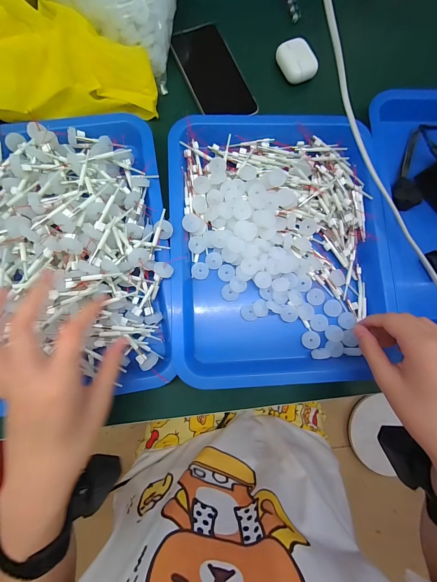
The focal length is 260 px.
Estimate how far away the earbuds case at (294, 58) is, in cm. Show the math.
Endpoints: (286, 41), (308, 80)
Physical size ≈ 6.4 cm
Apparent size = √((308 − 286)² + (80 − 41)²) = 45 px
Depth = focal length × physical size ÷ apparent size = 260 × 6.4 ÷ 45 = 37.0 cm
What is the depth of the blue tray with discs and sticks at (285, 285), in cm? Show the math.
Endpoints: (280, 115), (280, 385)
Physical size ≈ 33.3 cm
Apparent size = 385 − 115 = 270 px
Depth = focal length × physical size ÷ apparent size = 260 × 33.3 ÷ 270 = 32.1 cm
